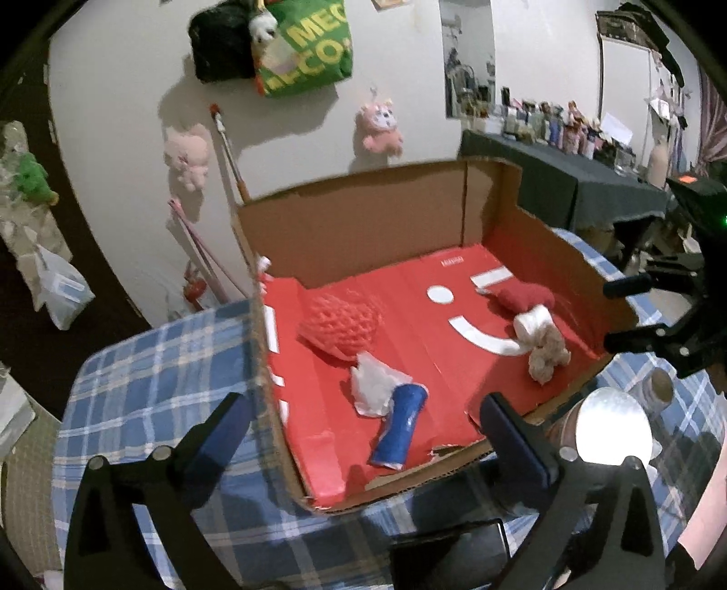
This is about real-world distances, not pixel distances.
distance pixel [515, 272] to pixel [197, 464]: 39.8 centimeters
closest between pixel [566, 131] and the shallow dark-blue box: Can't see any shallow dark-blue box
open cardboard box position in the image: [363, 217]
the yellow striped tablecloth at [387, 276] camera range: Can't see any yellow striped tablecloth
